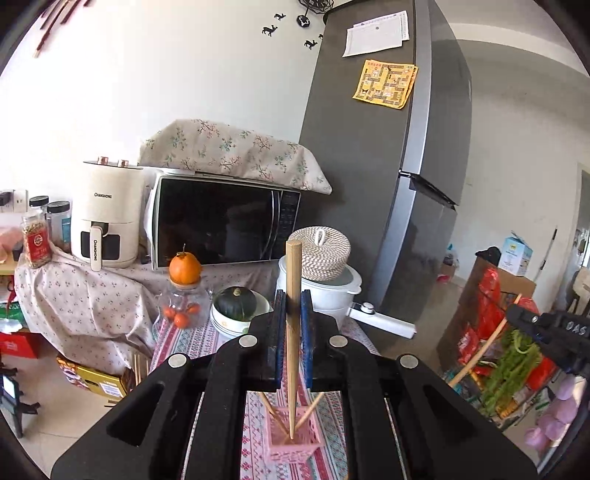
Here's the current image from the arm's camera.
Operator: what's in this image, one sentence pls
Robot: A wrist or gripper camera view of a cluttered home kitchen area, with black gripper jaws around a wooden stick in front of a table, a microwave, a white appliance and a tall grey fridge.
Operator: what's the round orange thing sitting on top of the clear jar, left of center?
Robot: It looks like a small orange pumpkin or similar fruit with a stem.
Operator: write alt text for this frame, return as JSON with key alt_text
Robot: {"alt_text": "Black gripper jaws at a wooden stick above a patterned tablecloth, with kitchen appliances and a grey fridge behind"}
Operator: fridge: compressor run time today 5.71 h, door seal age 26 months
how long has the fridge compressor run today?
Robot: 5.71 h
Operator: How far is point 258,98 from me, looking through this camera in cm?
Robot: The depth is 84.5 cm.
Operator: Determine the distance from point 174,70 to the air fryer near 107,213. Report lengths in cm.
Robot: About 60.5 cm apart.
